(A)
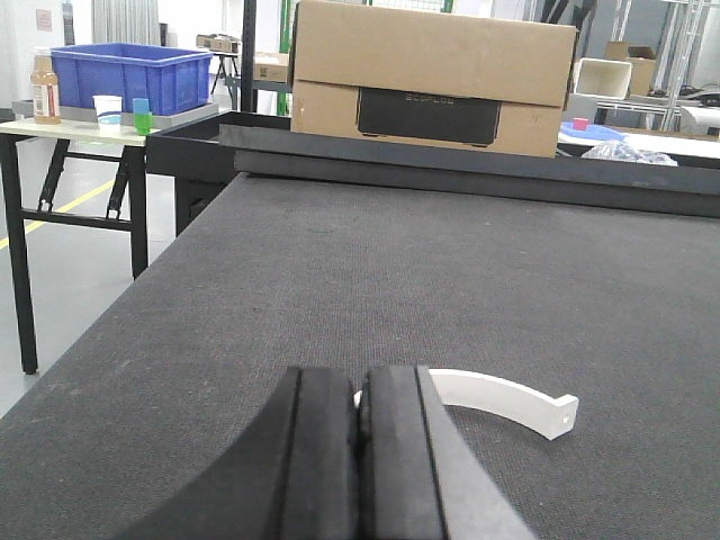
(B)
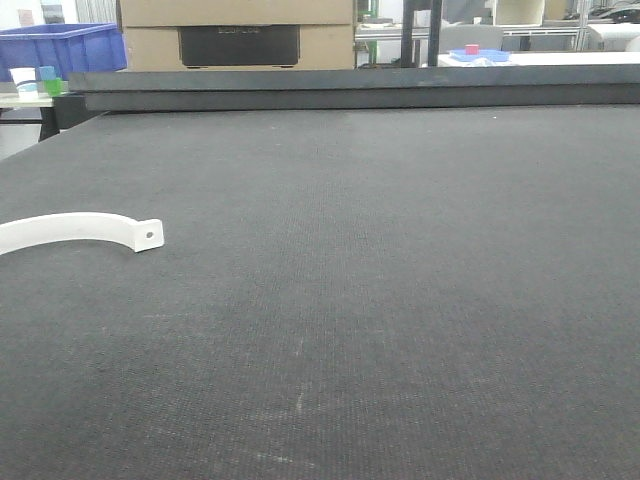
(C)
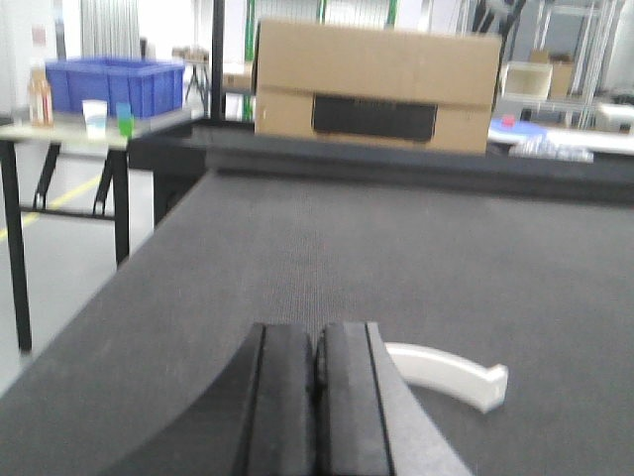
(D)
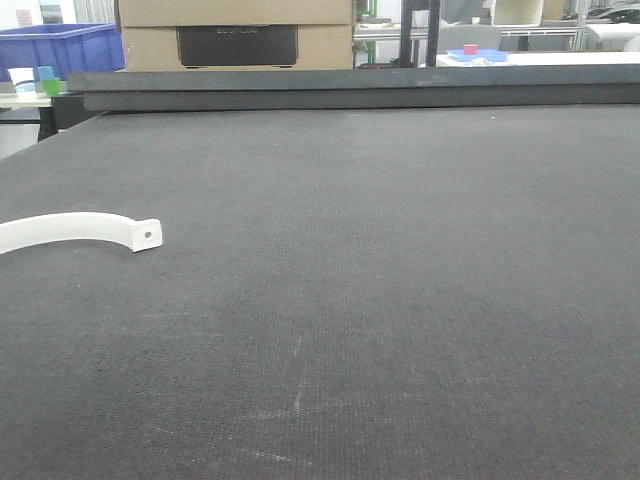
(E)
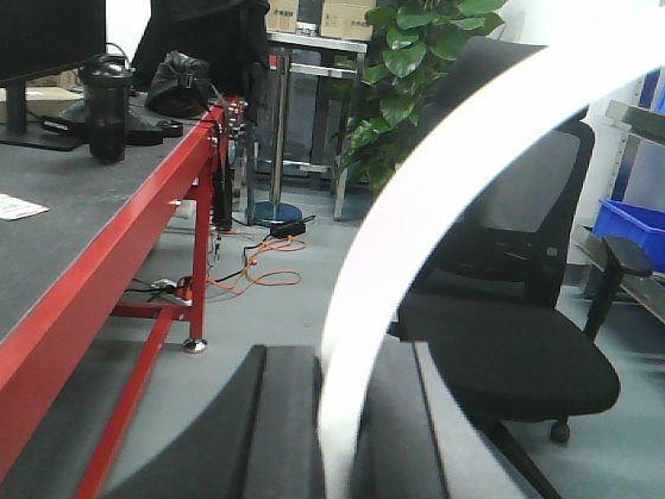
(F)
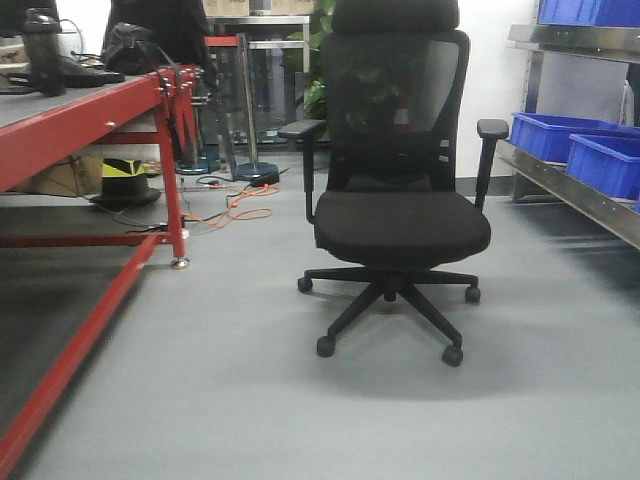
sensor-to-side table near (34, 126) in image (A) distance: 136 centimeters
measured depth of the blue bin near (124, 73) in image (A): 145 centimeters
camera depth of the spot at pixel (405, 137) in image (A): 96 centimeters
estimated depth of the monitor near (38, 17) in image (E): 117 centimeters
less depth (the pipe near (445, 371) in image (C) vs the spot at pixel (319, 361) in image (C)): the spot at pixel (319, 361) in image (C)
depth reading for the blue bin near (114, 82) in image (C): 146 centimeters
